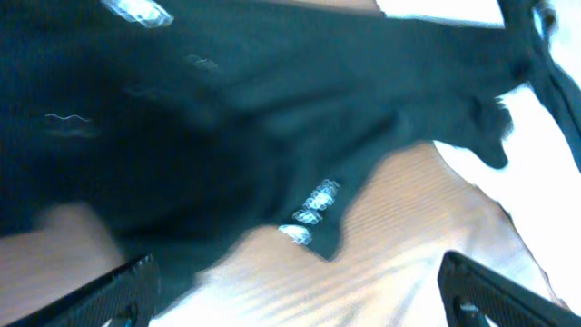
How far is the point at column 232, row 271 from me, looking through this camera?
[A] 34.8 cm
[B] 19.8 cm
B

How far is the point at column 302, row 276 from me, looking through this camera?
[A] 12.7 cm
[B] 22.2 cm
B

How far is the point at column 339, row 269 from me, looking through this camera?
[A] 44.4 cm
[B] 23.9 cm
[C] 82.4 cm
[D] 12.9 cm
B

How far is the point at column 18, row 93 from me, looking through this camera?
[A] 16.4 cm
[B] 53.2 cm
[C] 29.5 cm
A

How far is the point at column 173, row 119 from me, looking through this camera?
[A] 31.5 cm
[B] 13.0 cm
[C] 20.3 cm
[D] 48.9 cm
C

